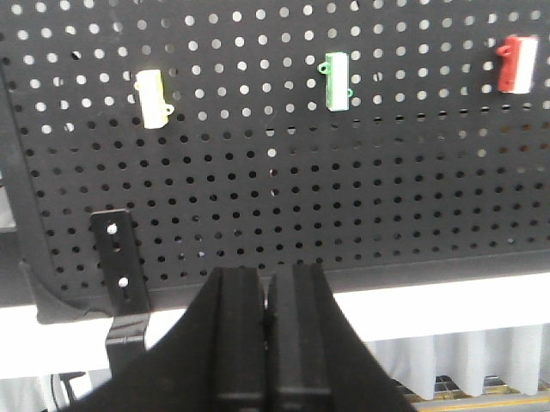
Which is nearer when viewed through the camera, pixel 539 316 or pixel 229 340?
pixel 229 340

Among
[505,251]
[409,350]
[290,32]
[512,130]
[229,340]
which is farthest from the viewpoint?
[409,350]

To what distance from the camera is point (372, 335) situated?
343mm

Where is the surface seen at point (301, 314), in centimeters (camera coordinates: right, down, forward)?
(0.7, 2.7, 8.9)

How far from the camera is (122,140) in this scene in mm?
315

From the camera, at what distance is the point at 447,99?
317 millimetres

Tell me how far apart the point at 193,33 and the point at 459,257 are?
0.906 feet

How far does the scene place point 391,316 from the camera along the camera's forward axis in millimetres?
344

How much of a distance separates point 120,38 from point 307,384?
0.283 m

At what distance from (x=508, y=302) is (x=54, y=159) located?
0.371 m

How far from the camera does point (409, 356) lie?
125.6 cm

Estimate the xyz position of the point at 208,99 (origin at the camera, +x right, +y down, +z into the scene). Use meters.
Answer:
(-0.042, -0.064, 0.308)

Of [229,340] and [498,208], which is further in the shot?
[498,208]

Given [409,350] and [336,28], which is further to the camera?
[409,350]

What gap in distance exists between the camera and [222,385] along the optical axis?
0.071 metres

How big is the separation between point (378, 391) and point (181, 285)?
0.994 ft

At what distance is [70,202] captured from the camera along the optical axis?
1.076ft

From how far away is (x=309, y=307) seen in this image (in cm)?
9.2

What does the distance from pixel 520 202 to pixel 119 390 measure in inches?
14.35

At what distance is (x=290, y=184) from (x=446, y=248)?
14.3 cm

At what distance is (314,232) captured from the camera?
343mm

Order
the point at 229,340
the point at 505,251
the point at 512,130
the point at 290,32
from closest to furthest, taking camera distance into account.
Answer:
the point at 229,340, the point at 290,32, the point at 512,130, the point at 505,251

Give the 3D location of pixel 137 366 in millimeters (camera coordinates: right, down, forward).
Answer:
(-21, 29, 69)
